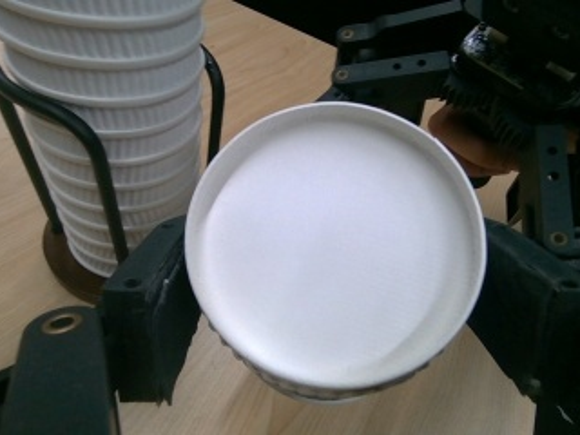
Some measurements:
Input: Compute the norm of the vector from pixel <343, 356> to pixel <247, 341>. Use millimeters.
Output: 18 millimeters
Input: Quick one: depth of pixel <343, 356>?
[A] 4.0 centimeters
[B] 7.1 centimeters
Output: [B] 7.1 centimeters
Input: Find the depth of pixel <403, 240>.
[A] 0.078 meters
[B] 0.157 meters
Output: [A] 0.078 meters
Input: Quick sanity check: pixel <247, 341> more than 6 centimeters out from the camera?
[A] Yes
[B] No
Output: [A] Yes
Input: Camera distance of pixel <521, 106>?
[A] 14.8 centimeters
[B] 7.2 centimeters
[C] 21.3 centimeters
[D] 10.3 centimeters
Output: [A] 14.8 centimeters
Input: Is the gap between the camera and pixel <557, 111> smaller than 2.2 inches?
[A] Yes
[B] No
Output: [B] No
